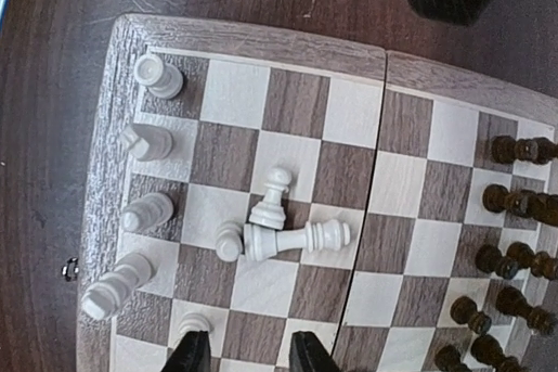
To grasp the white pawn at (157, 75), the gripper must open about 1.4 cm.
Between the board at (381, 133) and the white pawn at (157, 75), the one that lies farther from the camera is the board.
